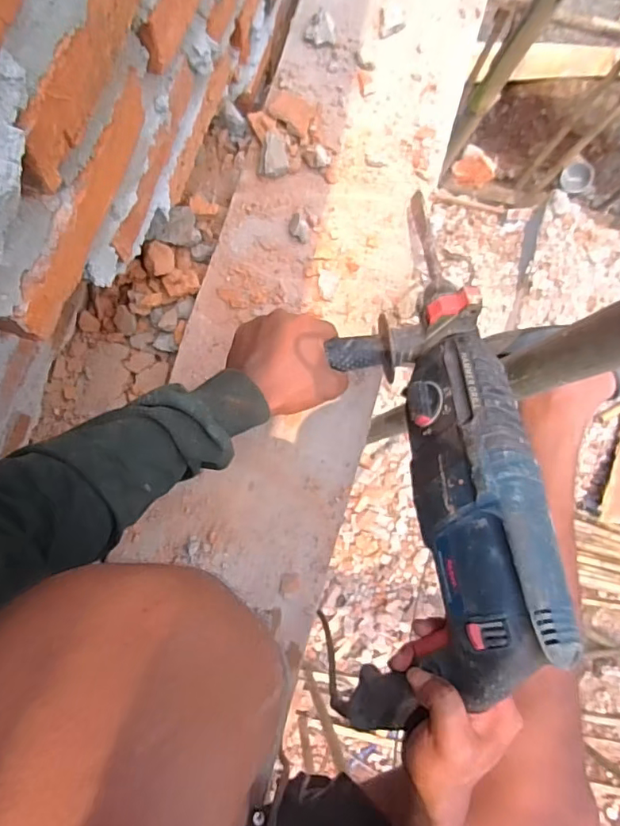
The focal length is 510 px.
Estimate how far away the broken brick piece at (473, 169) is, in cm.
64.4
